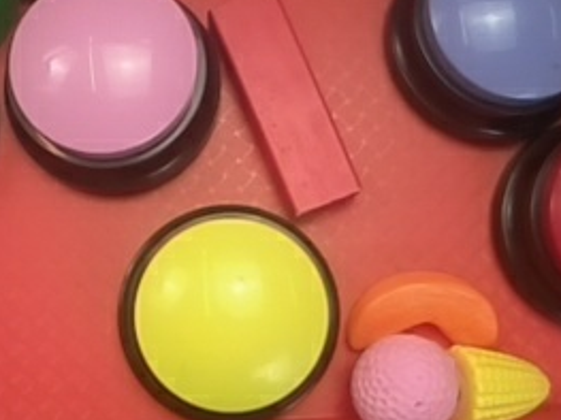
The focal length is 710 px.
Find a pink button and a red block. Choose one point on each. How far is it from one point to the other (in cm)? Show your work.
Pink button: pixel (109, 71), depth: about 25.6 cm
Red block: pixel (289, 101), depth: about 27.5 cm
Difference across the image: about 6.7 cm
Depth difference = 27.5 - 25.6 = 1.9 cm
Straight-line distance = sqrt(difference across the image^2 + depth difference^2) = sqrt(6.7^2 + 1.9^2) = 7.0 cm
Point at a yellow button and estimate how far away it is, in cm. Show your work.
Pixel: (229, 308)
Edge pixels: (122, 316), (335, 316)
Span in the image = 335 - 122 = 213 px
Physical span: about 7.9 cm
Distance from the camera = focal length * physical span / span in the image = 710 * 7.9 / 213 = 26.3 cm
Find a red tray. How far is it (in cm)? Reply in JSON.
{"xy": [5, 397], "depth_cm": 28.4}
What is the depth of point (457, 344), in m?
0.278
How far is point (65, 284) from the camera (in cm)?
28.7
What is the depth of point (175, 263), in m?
0.253
